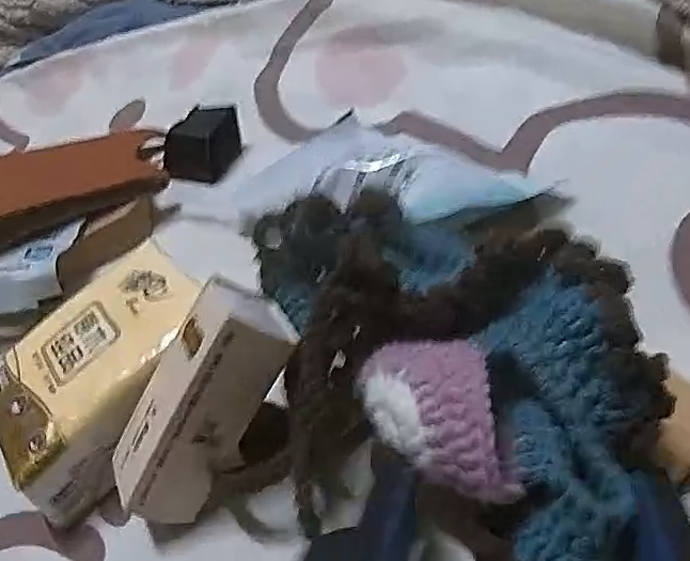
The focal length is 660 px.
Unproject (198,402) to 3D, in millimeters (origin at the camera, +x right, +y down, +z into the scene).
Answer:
(-32, 25, 137)

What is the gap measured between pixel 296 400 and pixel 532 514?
5.6 centimetres

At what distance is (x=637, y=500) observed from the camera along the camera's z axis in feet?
0.32

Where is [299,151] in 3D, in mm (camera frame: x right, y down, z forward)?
(-18, -47, 242)

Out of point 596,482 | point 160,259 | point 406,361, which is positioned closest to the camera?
point 596,482

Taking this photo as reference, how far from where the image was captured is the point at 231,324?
0.13 m

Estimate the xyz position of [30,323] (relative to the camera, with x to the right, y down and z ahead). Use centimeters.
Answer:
(-11.9, 1.4, 22.7)

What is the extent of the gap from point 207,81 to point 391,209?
20.9 centimetres

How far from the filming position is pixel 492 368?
0.380 ft

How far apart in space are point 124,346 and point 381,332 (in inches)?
2.89

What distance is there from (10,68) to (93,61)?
0.15 meters

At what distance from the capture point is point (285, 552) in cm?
13.9

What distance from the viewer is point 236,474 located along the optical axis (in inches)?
5.99

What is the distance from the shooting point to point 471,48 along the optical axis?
26.1cm

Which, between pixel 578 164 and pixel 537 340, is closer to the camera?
pixel 537 340

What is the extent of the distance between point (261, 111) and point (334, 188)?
96 mm

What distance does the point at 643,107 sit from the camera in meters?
0.22

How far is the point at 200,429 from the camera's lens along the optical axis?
140 millimetres

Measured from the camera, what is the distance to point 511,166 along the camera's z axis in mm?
217

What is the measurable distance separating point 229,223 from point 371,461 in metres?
0.12

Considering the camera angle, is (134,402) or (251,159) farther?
(251,159)

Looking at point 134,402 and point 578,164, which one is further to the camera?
point 578,164

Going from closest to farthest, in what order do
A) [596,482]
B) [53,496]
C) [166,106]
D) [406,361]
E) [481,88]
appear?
[596,482] → [406,361] → [53,496] → [481,88] → [166,106]
